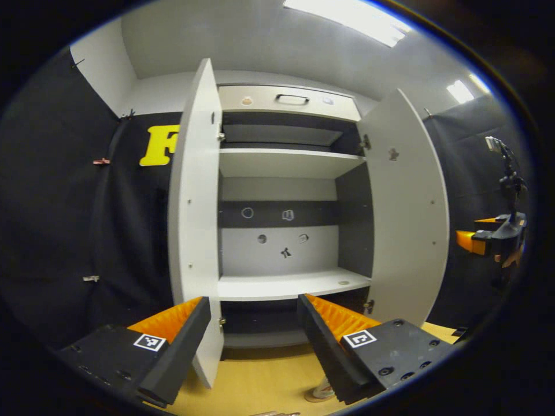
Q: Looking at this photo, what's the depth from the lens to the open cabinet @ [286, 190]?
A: About 0.840 m
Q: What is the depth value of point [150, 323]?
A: About 0.072 m
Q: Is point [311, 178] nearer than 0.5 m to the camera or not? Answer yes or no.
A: No
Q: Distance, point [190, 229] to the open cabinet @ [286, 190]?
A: About 0.618 m
